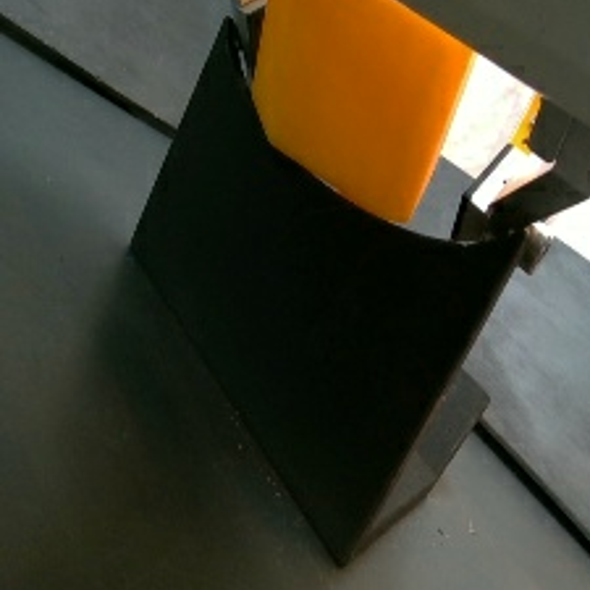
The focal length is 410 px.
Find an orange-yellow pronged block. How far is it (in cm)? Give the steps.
Location: (352, 85)
Opposite edges: (264, 32), (442, 143)
Size in pixels = sqrt((442 - 264)**2 + (143 - 32)**2) = 210 px
Real size ~ 5.5 cm
Depth = focal length * real size / size in pixels = 410 * 5.5 / 210 = 10.7 cm
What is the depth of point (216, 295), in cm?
13.5
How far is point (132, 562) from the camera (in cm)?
7.0
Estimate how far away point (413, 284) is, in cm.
10.2
